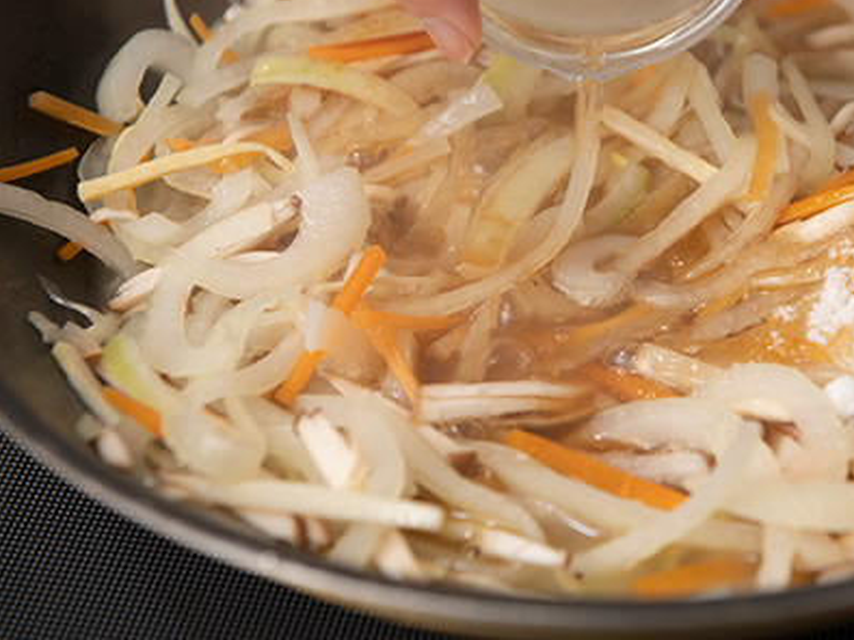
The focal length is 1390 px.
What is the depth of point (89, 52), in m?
0.31
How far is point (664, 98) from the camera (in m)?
0.31
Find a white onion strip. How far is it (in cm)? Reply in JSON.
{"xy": [321, 502], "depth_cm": 24.0}
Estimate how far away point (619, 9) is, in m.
0.29
